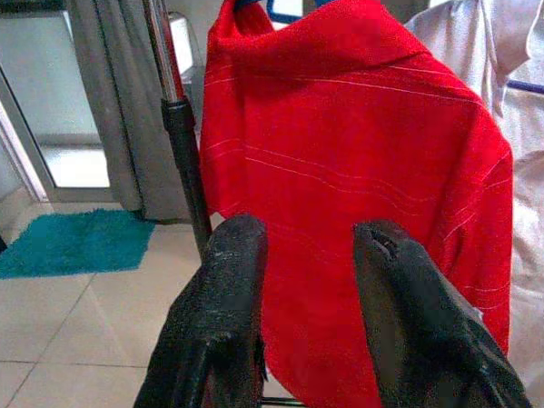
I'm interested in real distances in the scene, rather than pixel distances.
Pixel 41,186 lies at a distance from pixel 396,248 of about 1.585m.
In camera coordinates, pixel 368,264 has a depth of 0.081m.
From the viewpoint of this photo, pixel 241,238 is 0.078m away.
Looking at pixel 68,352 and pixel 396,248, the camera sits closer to pixel 396,248.
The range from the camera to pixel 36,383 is 0.861m.
